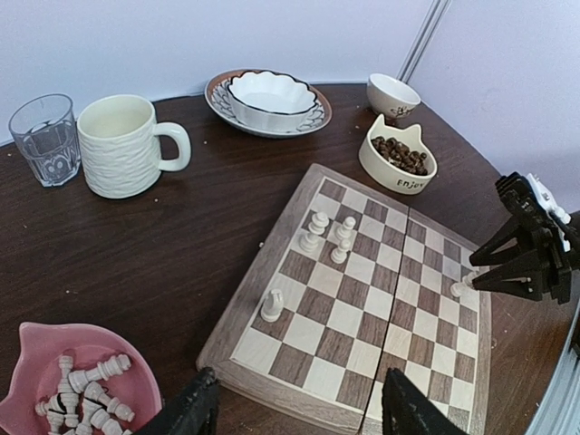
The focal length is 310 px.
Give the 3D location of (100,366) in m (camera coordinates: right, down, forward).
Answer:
(-0.154, 0.109, 0.186)

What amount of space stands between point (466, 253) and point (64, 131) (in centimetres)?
52.5

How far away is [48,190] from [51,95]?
0.119 m

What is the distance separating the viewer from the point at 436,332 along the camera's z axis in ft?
0.934

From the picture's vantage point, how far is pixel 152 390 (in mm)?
180

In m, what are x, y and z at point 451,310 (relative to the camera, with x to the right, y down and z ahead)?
(0.173, 0.095, 0.307)

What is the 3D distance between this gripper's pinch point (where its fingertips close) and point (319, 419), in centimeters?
15.4

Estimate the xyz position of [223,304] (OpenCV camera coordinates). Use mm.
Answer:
(-71, 73, 276)

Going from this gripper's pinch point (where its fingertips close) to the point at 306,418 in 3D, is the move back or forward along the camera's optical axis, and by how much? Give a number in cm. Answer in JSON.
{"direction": "forward", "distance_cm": 11.8}

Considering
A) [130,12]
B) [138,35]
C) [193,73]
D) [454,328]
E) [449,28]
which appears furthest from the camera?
[449,28]

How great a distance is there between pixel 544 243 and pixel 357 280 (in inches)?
7.53

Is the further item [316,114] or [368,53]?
[368,53]

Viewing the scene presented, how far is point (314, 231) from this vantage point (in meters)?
0.320

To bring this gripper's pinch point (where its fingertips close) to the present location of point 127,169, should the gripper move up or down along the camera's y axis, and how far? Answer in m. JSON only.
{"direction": "up", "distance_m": 0.114}

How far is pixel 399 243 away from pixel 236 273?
0.189 m

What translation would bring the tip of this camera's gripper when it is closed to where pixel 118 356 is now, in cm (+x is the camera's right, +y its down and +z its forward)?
(-14.3, 4.9, 10.4)

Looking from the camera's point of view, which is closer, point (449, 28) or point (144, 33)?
point (144, 33)

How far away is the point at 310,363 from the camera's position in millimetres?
237

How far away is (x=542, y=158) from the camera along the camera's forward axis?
0.548m

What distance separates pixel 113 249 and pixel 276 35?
0.468 metres

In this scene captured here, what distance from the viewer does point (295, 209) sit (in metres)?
0.338

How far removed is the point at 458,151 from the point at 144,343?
0.676 m

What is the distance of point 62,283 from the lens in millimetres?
236

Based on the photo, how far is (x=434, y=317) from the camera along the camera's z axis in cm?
29.6

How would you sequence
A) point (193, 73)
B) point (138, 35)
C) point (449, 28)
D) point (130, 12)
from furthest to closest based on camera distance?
point (449, 28) → point (193, 73) → point (138, 35) → point (130, 12)

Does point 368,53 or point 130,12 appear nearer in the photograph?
point 130,12

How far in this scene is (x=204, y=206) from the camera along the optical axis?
340 millimetres
